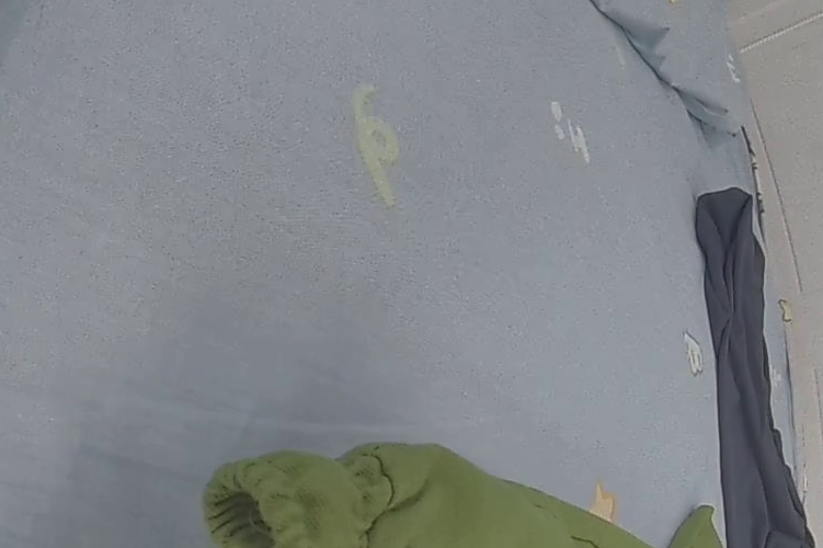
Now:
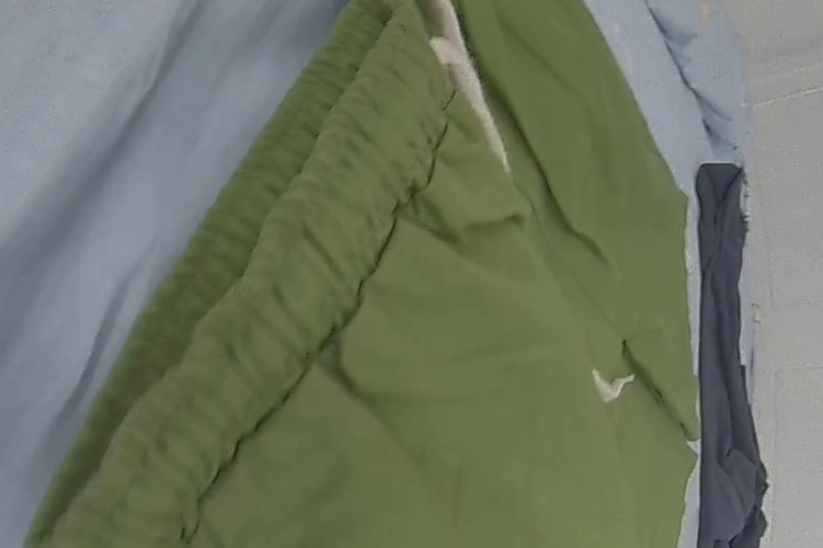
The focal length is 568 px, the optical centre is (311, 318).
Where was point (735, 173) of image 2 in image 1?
[743, 200]
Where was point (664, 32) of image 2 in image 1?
[628, 33]
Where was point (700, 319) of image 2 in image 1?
[720, 412]
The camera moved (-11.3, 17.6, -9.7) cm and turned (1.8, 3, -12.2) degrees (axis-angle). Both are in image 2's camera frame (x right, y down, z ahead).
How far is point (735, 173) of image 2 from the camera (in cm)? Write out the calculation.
Match in image 1: (743, 200)
Lens distortion: too large to triangulate
Depth ≈ 61.6 cm
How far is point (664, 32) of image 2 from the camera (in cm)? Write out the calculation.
Match in image 1: (628, 33)
Lens distortion: too large to triangulate
Depth ≈ 65.0 cm
